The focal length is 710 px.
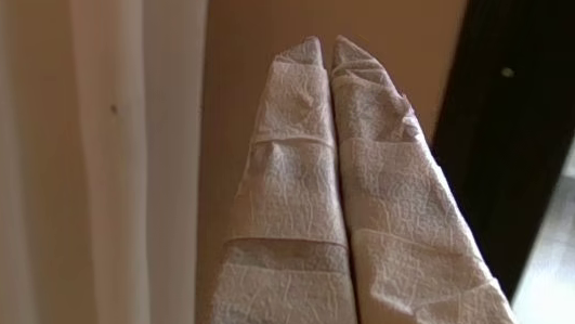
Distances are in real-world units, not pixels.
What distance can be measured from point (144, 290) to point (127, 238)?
54 mm

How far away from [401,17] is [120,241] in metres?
0.22

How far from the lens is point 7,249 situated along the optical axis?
413 millimetres

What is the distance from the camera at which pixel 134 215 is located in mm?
436

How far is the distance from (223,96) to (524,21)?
0.24 m

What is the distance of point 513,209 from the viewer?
657 millimetres

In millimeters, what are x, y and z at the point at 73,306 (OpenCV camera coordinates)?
(-139, 94, 463)

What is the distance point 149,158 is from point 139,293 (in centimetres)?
9.3

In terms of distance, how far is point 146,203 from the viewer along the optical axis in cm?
46.3

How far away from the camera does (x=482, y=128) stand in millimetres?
614

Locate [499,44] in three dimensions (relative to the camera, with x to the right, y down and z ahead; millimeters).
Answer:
(166, -91, 554)

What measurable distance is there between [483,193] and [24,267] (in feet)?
1.33

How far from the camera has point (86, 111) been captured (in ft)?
1.27

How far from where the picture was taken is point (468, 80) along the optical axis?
541 mm

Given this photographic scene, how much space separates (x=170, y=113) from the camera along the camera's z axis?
1.451ft

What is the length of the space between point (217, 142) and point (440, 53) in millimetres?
183

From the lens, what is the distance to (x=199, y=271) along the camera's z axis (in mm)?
614

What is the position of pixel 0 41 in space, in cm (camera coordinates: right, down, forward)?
(-14.8, -6.1, 35.9)
